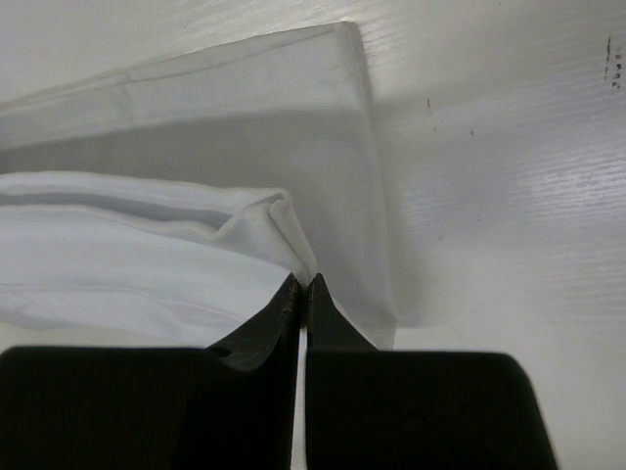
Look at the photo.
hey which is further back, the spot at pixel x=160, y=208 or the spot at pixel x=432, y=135 the spot at pixel x=160, y=208
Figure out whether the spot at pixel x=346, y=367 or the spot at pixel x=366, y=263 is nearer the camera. the spot at pixel x=346, y=367
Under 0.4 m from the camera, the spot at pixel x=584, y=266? yes
